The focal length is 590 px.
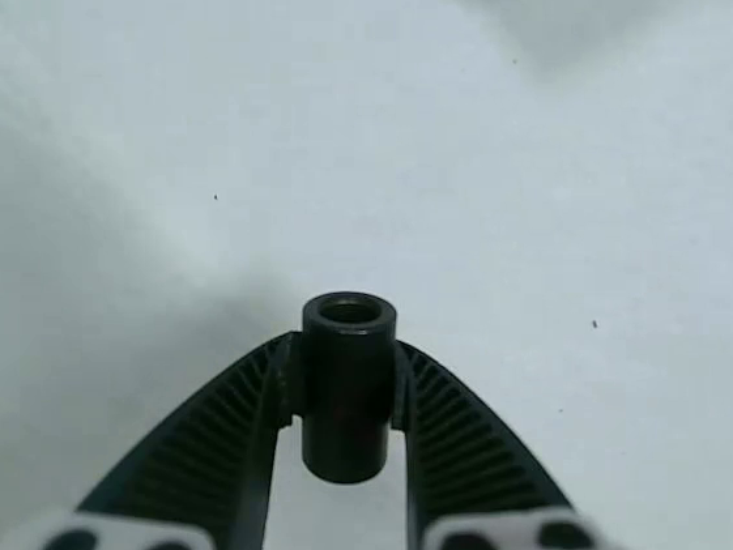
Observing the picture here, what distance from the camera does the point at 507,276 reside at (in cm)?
17.0

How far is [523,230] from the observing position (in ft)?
0.551

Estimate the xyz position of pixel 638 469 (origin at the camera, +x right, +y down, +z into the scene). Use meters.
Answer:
(0.083, 0.060, 0.182)

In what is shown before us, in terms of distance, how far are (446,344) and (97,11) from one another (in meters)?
0.132

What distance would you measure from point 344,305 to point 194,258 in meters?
0.055

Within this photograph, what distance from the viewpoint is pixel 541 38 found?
6.21 inches

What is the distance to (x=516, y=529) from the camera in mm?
78

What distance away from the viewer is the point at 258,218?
0.167 m

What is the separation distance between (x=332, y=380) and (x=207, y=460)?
38mm

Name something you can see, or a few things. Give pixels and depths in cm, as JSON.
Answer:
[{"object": "sleeve", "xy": [348, 396], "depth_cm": 12.9}]

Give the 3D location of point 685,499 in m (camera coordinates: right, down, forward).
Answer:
(0.099, 0.070, 0.183)

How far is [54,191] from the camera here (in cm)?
16.5

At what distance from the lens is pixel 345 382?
12.7cm

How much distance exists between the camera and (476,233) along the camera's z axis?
168mm

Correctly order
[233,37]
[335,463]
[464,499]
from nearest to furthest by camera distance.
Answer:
[464,499], [335,463], [233,37]

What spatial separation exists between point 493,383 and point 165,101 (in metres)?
0.123

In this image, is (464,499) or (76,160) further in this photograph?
(76,160)

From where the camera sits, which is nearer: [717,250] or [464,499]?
[464,499]
